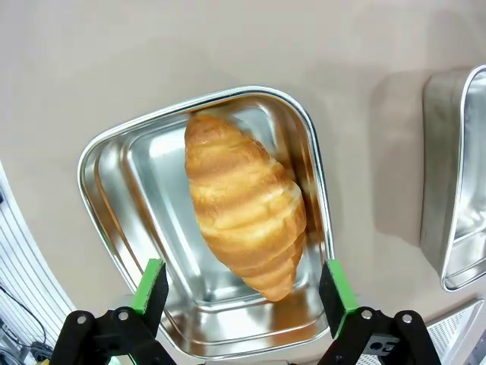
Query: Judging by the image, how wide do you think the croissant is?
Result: ~6.7 cm
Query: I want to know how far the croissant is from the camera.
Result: ~15.3 cm
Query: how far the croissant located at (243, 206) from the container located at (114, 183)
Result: ~8.3 cm
